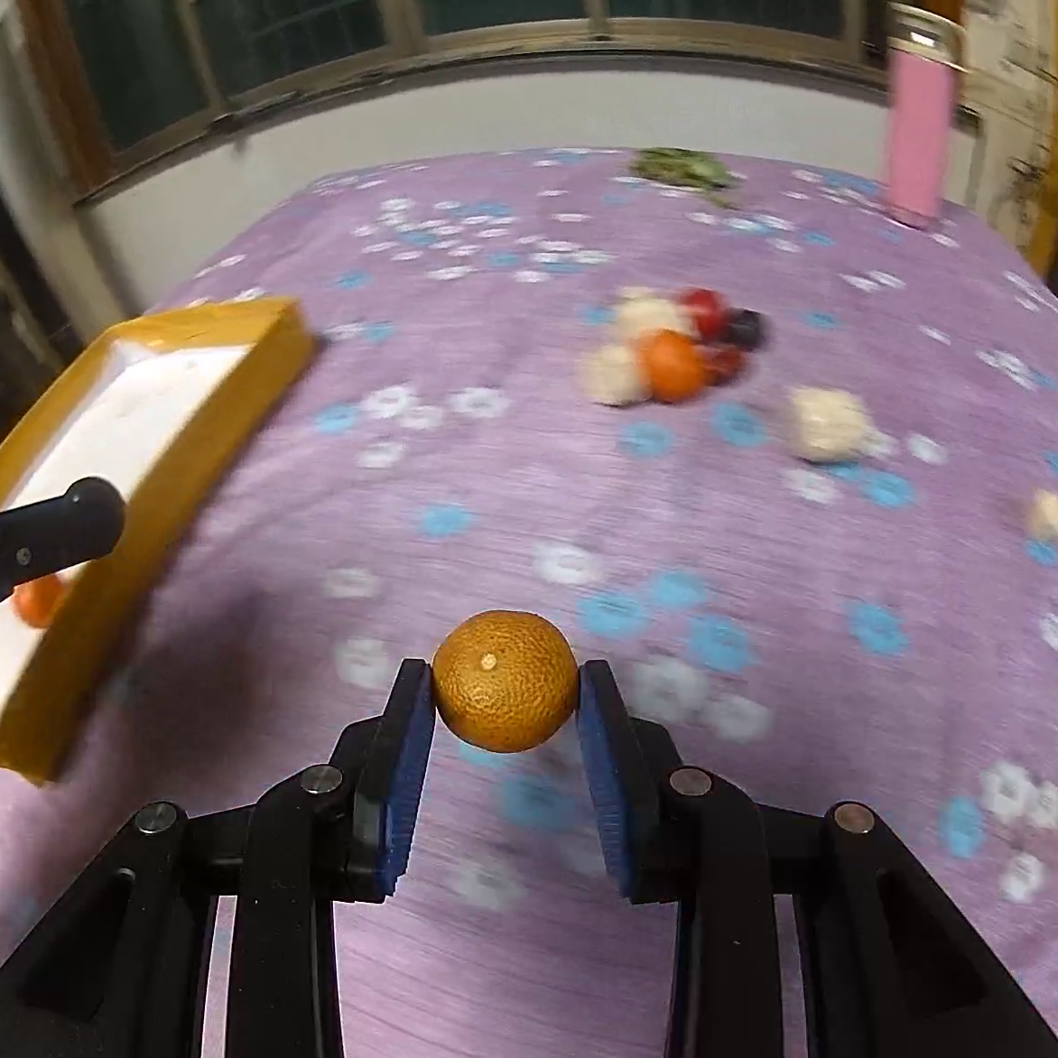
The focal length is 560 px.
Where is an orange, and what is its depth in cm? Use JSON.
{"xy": [505, 672], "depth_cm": 10.8}
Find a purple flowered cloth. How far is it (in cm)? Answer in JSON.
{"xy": [866, 632], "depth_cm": 16.7}
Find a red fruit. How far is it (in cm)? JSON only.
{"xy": [706, 306], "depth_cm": 25.8}
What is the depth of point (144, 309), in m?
1.71
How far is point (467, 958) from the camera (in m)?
0.13
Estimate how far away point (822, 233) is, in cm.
36.0
